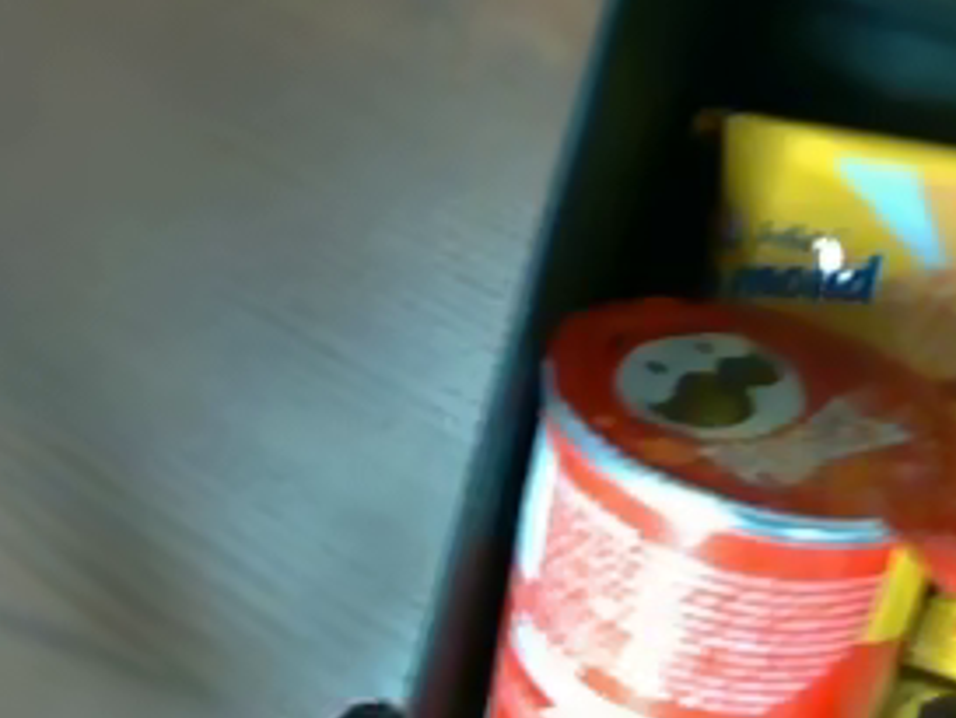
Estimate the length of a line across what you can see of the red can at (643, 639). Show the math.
Actual size ≈ 6.0 cm
Edge pixels: (507, 615), (883, 681)
Apparent size = sqrt((883 - 507)^2 + (681 - 615)^2) = 382 px
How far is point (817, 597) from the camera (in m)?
0.16
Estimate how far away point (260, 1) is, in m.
0.26
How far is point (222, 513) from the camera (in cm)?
28.0
